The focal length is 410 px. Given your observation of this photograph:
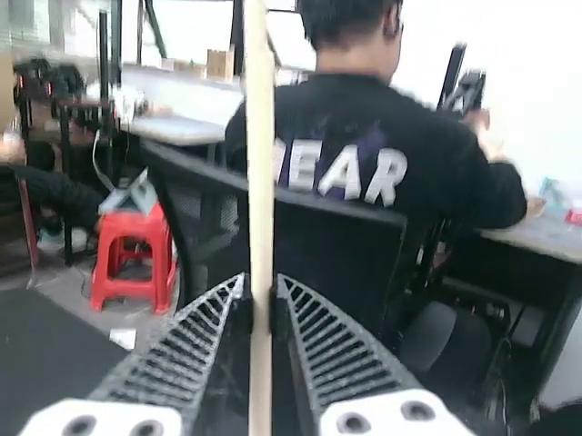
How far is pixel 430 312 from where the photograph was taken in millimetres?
873

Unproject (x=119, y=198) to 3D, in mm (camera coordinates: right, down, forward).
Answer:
(-764, -60, 1903)

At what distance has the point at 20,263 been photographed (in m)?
1.99

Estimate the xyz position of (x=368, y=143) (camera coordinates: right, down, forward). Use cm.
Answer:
(12.8, -10.5, 63.5)

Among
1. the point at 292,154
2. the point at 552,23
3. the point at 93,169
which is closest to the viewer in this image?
the point at 292,154

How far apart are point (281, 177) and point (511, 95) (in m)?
1.51

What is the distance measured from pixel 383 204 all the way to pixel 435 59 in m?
1.48

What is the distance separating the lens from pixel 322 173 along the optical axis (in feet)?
2.13

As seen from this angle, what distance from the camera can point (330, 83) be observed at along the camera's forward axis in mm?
669

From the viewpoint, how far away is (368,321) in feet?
1.99

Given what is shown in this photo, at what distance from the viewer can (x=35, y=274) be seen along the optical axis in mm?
1953

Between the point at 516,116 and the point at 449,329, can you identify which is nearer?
the point at 449,329

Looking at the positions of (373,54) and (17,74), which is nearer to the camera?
(373,54)

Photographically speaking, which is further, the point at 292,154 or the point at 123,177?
the point at 123,177

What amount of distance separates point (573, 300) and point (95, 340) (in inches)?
59.08

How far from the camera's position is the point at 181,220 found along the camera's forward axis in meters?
0.71

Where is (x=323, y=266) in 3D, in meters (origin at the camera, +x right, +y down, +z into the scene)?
(0.053, 0.077, 0.578)

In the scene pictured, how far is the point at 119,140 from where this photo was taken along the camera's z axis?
87.68 inches

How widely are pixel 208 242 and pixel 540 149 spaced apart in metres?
1.62

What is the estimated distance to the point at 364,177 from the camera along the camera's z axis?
63.6 cm

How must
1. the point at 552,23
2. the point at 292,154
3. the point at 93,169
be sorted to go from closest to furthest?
the point at 292,154
the point at 552,23
the point at 93,169

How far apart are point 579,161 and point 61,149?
7.526ft

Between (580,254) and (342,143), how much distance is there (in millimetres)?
954
